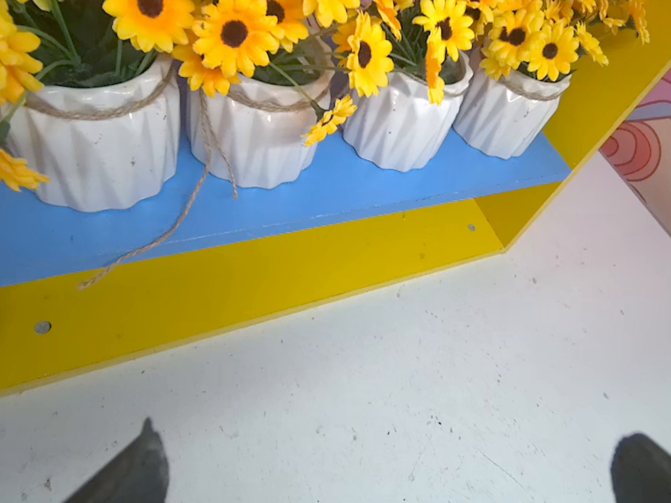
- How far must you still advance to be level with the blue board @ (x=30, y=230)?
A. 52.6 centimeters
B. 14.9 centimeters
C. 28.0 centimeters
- B. 14.9 centimeters
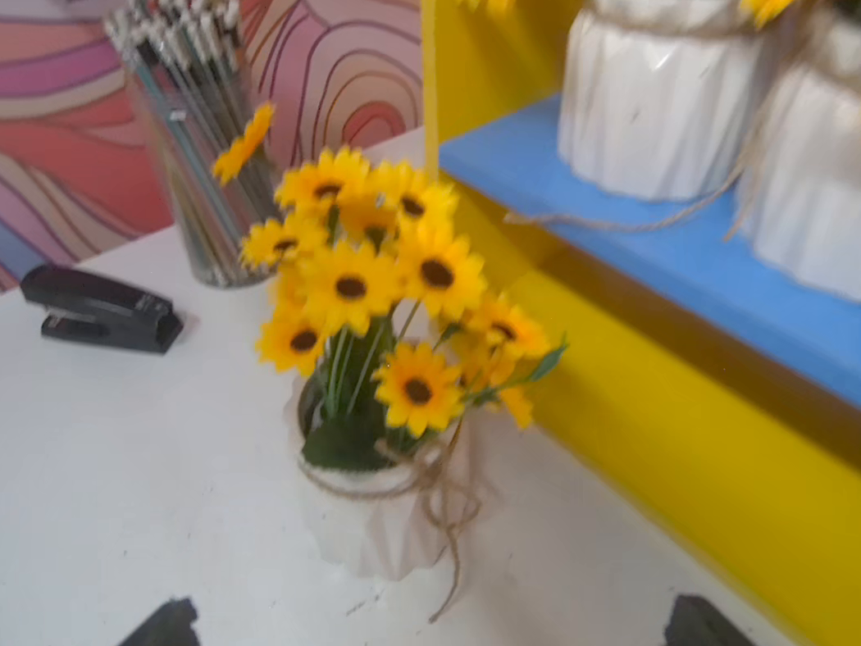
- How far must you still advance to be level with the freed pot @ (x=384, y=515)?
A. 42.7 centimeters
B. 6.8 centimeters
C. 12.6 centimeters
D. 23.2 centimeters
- C. 12.6 centimeters
